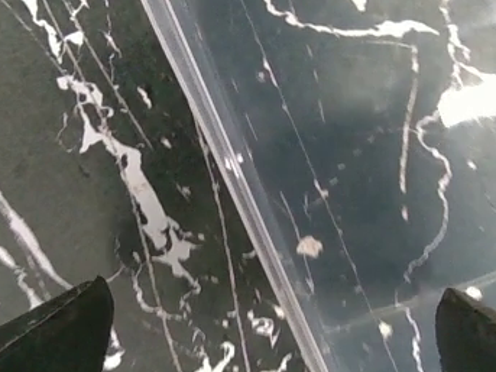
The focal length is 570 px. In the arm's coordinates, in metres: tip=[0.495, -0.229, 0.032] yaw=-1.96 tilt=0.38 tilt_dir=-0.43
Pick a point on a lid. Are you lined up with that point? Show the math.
Lid: at (463, 77)
Going straight down, the gripper lands at: (270, 273)
Gap right in the picture ~ 0.044 m
Gap up in the picture ~ 0.055 m
Picture right, in the arm's axes = (cos(yaw), sin(yaw)) = (cos(-1.96), sin(-1.96)) = (-0.379, -0.925)
Picture up, in the arm's axes = (-sin(yaw), cos(yaw)) = (0.925, -0.379)
Move = gap right * picture right + gap up * picture up = 0.044 * (-0.379, -0.925) + 0.055 * (0.925, -0.379) = (0.034, -0.062) m
Target = tip + move = (0.495, -0.229) + (0.034, -0.062) = (0.529, -0.291) m
Length of the move = sqrt(0.034**2 + (-0.062)**2) = 0.071 m
Lined up (within 0.02 m)? 0.071 >= 0.02, so no
